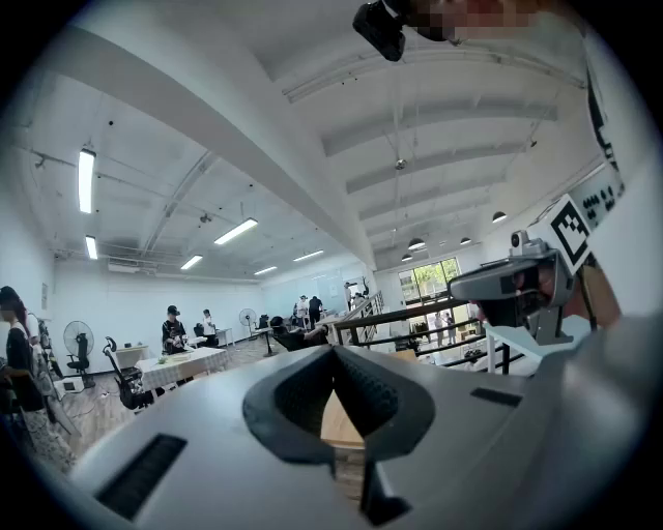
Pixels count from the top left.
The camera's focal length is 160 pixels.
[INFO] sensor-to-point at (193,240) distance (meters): 4.05
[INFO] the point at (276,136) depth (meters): 0.97
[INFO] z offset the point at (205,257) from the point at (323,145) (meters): 2.99
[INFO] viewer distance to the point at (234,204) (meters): 3.30
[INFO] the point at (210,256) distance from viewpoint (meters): 5.48
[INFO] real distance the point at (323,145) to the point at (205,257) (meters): 6.05
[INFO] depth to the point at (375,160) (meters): 3.08
